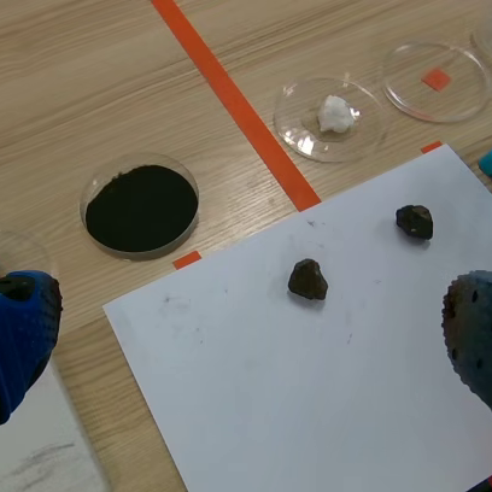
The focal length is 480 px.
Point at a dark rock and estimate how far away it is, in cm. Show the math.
Position in the image: (309, 283)
Edge pixels: (304, 297), (316, 262)
Apparent span = √((316 − 304)² + (297 − 262)²) = 37 px
Real span ≈ 2.5 cm
Distance = focal length × real span / apparent span = 480 × 2.5 / 37 = 32.4 cm
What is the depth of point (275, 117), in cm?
39.4
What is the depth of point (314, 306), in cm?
32.5
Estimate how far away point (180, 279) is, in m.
0.335
